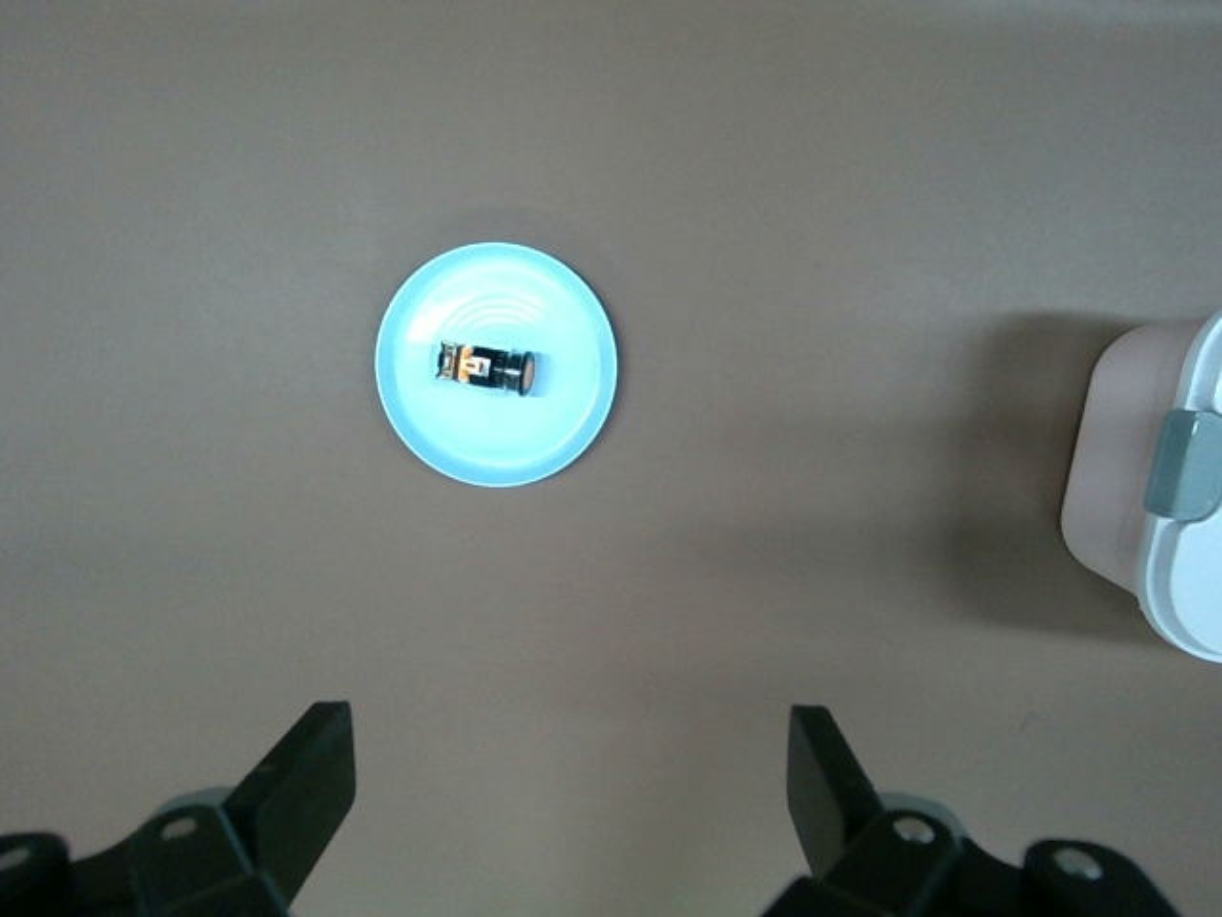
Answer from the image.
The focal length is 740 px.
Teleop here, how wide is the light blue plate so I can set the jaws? 18.6 centimeters
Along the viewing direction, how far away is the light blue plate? 57.0 centimeters
